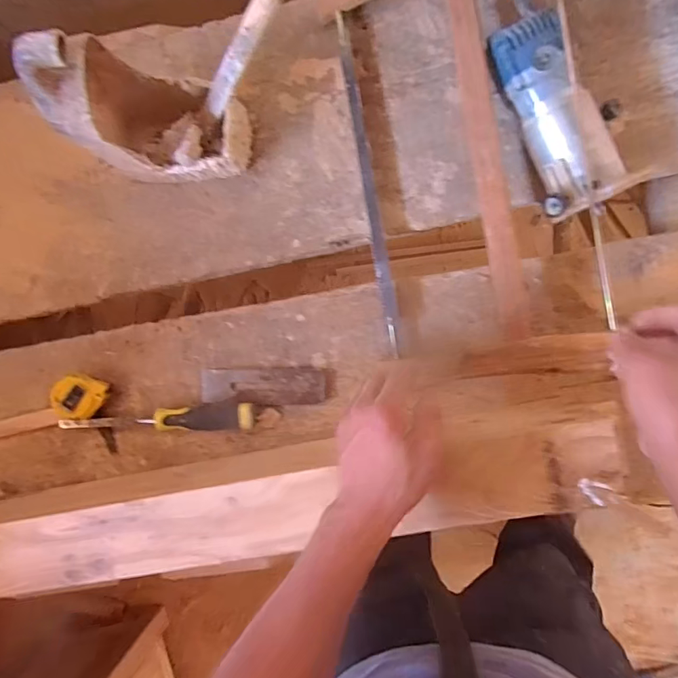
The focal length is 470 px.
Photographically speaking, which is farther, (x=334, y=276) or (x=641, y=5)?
(x=334, y=276)

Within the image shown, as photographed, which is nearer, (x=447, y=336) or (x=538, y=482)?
(x=538, y=482)

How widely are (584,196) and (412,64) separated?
25.5 centimetres

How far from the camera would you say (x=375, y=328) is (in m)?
0.58

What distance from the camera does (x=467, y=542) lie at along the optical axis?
130.4 cm

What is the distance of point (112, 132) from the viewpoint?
0.55 meters

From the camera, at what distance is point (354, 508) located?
1.231ft

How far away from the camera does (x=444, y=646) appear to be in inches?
16.45

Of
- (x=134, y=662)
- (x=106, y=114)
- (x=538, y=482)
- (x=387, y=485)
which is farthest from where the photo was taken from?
(x=134, y=662)

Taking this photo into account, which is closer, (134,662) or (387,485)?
(387,485)

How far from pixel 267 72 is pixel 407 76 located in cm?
17.0

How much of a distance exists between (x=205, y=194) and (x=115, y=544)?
0.42 metres

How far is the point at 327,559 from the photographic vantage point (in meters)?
0.36

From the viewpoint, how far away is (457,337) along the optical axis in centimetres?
56.3

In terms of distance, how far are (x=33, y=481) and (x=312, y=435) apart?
402mm

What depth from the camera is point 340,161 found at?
0.57 metres

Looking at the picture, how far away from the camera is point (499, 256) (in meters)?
0.50

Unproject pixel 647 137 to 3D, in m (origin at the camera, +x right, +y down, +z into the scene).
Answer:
(0.351, -0.229, 0.549)

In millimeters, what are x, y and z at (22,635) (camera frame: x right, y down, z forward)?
(-934, 875, 1339)

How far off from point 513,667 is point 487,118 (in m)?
0.54

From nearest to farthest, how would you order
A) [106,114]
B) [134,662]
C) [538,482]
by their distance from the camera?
[538,482], [106,114], [134,662]

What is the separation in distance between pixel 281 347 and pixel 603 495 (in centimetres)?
37.6

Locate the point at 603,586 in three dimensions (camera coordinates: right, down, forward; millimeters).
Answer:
(700, 657, 1259)
